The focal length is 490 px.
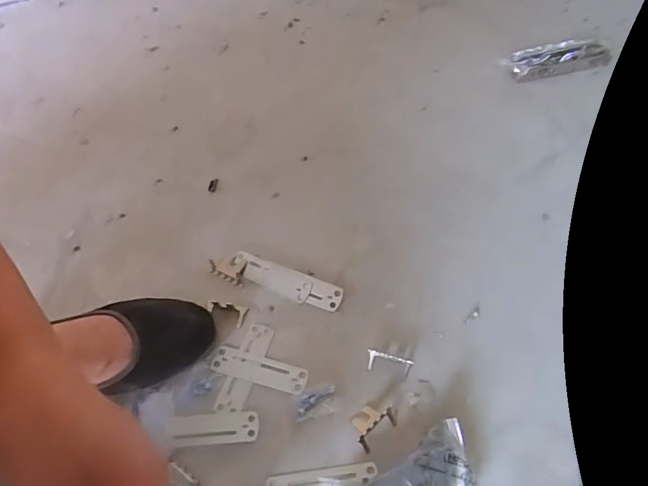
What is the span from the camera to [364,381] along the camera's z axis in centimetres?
46.6

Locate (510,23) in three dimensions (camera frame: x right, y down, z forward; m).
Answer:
(0.327, -0.384, 0.851)

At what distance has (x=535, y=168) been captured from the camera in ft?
2.06

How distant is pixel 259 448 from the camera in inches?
16.93

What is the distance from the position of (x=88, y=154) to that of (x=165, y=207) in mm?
158

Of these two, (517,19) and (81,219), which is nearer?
(81,219)

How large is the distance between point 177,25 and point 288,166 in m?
0.41

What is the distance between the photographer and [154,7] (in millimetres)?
890

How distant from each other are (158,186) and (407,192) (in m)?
0.32

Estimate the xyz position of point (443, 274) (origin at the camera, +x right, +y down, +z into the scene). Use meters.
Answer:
(0.132, 0.035, 0.536)

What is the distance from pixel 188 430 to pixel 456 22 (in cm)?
79.1

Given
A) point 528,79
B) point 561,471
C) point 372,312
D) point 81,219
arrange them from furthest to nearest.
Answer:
point 528,79
point 81,219
point 372,312
point 561,471

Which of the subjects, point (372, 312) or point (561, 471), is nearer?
point (561, 471)

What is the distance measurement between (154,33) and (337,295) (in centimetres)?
61.4

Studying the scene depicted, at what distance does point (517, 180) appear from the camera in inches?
24.18

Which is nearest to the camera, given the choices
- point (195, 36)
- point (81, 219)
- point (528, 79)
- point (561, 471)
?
point (561, 471)

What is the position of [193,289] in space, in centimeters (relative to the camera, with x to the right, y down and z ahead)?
(-14.4, 5.2, 53.5)

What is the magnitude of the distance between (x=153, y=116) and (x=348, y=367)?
46.1 cm

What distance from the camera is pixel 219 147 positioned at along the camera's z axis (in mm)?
649

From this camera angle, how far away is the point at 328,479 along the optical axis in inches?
16.24

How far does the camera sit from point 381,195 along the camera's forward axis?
24.14 inches

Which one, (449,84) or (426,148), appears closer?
(426,148)

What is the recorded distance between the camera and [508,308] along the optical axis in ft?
1.68
